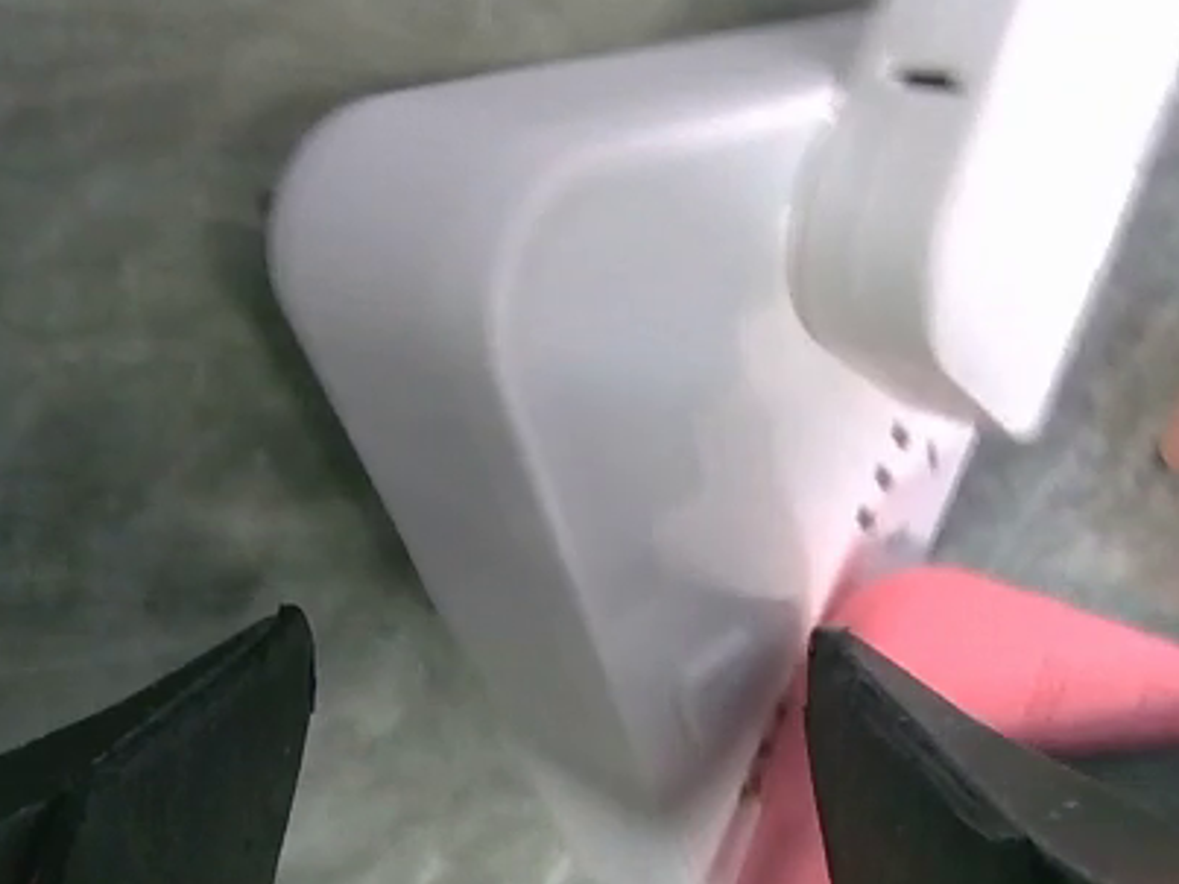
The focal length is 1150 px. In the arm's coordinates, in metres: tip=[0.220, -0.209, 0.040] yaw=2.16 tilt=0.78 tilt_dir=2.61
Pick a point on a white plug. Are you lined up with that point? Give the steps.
White plug: pixel (972, 174)
Spot straight below the gripper: (556, 646)
Offset right in the picture ≈ 0.030 m
Offset up in the picture ≈ 0.063 m
Picture right, in the arm's axes = (cos(yaw), sin(yaw)) = (cos(2.16), sin(2.16)) = (-0.556, 0.831)
Picture up, in the arm's axes = (-sin(yaw), cos(yaw)) = (-0.831, -0.556)
Move = offset right × picture right + offset up × picture up = 0.030 × (-0.556, 0.831) + 0.063 × (-0.831, -0.556) = (-0.069, -0.010) m
Target = tip + move = (0.220, -0.209) + (-0.069, -0.010) = (0.151, -0.219) m
Length of the move = √((-0.069)² + (-0.010)²) = 0.070 m
Lined up (within 0.02 m)? 0.070 ≥ 0.02, so no
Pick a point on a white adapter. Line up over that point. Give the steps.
White adapter: pixel (636, 481)
Spot straight below the gripper: (556, 646)
Offset right in the picture ≈ -0.004 m
Offset up in the picture ≈ 0.036 m
Picture right, in the arm's axes = (cos(yaw), sin(yaw)) = (cos(2.16), sin(2.16)) = (-0.556, 0.831)
Picture up, in the arm's axes = (-sin(yaw), cos(yaw)) = (-0.831, -0.556)
Move = offset right × picture right + offset up × picture up = -0.004 × (-0.556, 0.831) + 0.036 × (-0.831, -0.556) = (-0.028, -0.023) m
Target = tip + move = (0.220, -0.209) + (-0.028, -0.023) = (0.192, -0.232) m
Length of the move = √((-0.028)² + (-0.023)²) = 0.036 m
Lined up before the move (within 0.02 m)? 0.036 ≥ 0.02, so no
